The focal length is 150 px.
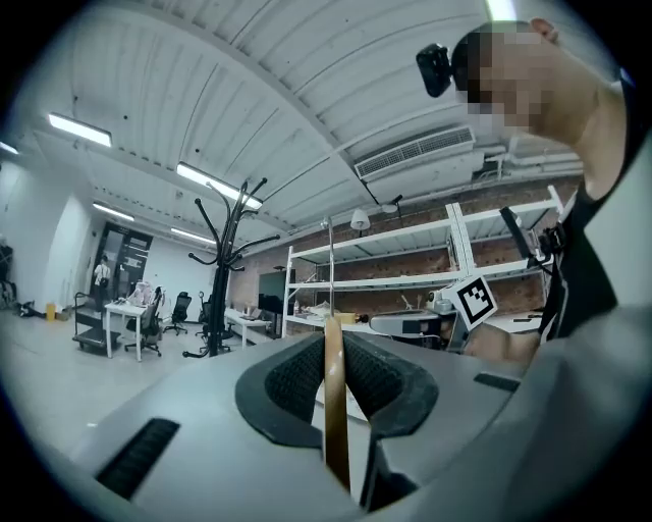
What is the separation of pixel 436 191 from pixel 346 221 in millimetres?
1451

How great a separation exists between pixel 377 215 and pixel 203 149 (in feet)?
8.451

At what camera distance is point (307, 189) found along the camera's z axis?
7.445 feet

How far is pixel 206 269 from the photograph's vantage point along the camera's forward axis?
4.497m

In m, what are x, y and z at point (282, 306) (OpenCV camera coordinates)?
(-0.726, 0.772, 2.395)

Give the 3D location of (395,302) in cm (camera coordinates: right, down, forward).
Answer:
(83.1, 52.6, 174.6)

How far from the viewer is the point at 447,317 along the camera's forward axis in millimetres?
188

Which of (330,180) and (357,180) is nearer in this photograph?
(357,180)

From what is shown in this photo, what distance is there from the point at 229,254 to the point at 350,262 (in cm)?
188.1

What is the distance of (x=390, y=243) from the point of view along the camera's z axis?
155.5 cm

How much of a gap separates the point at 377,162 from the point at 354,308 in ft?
6.014

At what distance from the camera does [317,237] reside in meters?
2.898

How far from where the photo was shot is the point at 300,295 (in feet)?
8.872

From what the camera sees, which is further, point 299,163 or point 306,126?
point 299,163

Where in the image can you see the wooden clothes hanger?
(334, 408)

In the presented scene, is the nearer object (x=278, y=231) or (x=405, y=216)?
(x=405, y=216)

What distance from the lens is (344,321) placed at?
1.418 metres

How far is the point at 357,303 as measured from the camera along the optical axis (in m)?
2.058
